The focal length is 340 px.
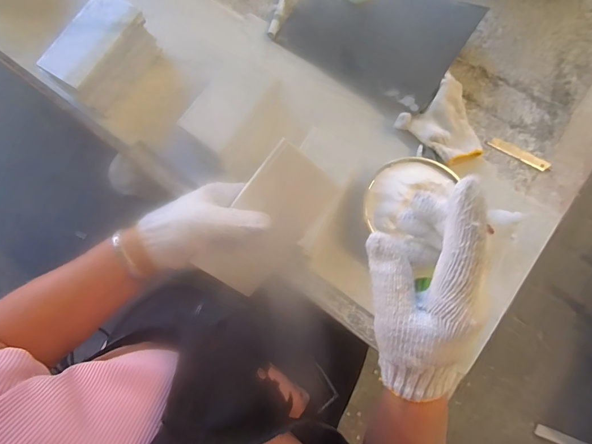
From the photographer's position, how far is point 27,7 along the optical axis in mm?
575

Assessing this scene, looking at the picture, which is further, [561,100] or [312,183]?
[561,100]

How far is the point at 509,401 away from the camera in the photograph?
1.236 meters

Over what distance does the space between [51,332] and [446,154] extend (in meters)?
0.550

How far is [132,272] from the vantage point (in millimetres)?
322

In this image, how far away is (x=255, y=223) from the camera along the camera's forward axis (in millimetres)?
308

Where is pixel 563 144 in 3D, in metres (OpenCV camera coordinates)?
(0.434, -0.128, 0.598)

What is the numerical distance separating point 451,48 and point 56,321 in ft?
2.095

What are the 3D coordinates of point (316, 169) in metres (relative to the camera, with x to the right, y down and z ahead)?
(0.018, -0.050, 0.326)

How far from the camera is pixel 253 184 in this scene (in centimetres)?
31.8

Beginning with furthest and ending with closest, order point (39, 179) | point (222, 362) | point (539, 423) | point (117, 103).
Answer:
point (39, 179)
point (539, 423)
point (117, 103)
point (222, 362)

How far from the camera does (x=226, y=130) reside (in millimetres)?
482

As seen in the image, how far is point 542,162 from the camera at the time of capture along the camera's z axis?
573 millimetres

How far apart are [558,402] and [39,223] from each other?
7.184 ft

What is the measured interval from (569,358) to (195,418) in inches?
56.75

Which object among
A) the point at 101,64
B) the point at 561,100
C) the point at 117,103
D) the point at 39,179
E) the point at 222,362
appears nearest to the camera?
the point at 222,362

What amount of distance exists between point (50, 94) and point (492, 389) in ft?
5.081

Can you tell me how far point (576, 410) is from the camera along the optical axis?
4.251 feet

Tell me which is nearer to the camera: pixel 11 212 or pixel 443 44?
pixel 443 44

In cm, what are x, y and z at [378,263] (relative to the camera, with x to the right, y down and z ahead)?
(5.6, 2.8, 23.9)

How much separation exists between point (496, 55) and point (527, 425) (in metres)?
1.270

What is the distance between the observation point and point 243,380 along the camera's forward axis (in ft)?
0.903

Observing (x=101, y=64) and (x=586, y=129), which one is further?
(x=586, y=129)
